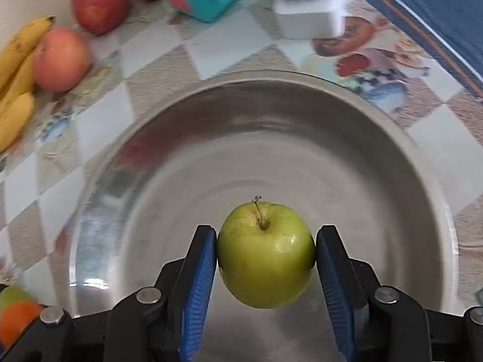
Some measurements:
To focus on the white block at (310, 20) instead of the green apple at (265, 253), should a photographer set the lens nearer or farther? farther
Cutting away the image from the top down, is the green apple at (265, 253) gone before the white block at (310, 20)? no
